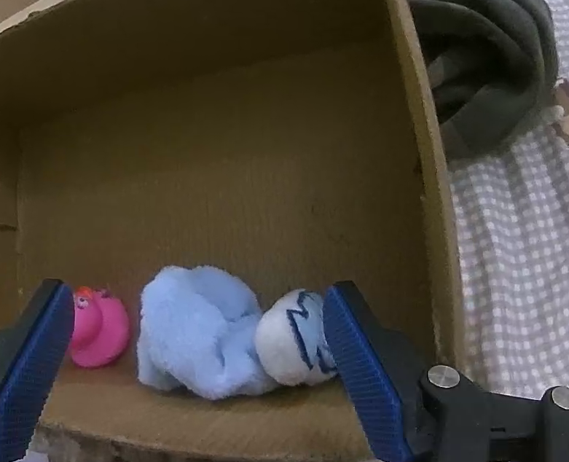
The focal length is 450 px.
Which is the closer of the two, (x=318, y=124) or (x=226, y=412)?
(x=226, y=412)

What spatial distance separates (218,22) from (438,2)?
11.4cm

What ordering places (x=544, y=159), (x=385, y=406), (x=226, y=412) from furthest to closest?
(x=544, y=159), (x=226, y=412), (x=385, y=406)

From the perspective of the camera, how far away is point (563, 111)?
0.217 metres

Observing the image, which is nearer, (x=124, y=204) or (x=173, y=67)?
(x=173, y=67)

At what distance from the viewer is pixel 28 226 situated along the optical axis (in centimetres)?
28.6

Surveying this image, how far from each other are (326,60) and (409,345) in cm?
18.2

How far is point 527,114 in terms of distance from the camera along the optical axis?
212 millimetres

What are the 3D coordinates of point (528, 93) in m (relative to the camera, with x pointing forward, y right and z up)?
(0.205, 0.133, 0.066)

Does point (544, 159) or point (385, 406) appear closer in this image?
point (385, 406)

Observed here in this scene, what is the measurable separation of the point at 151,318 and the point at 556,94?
0.807ft

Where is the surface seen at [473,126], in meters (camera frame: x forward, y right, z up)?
(0.221, 0.103, 0.052)

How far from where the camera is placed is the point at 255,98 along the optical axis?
245 mm

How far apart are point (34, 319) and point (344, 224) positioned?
0.164 meters

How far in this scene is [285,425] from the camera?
153 millimetres

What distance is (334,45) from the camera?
0.756 ft

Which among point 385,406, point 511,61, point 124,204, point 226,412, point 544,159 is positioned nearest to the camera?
point 385,406

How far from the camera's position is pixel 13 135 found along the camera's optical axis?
0.286 meters

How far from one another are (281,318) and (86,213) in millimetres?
168

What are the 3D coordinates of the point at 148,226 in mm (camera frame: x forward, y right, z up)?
(258, -80, 2)

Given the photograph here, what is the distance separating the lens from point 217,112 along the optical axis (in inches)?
9.87

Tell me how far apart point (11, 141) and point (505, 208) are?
333 millimetres

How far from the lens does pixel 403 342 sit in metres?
0.096
